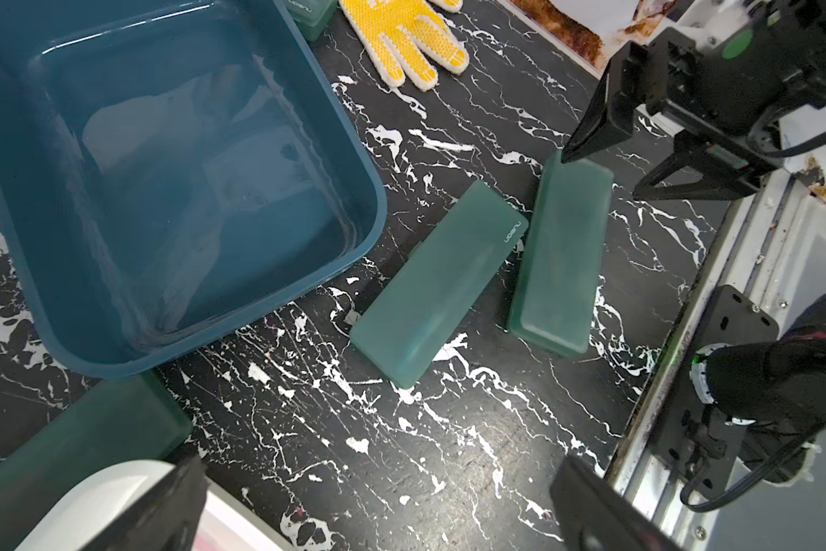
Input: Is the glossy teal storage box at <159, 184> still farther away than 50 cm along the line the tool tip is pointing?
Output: no
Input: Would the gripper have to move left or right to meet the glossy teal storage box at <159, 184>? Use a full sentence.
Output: The side of the gripper that the glossy teal storage box at <159, 184> is on is the left.
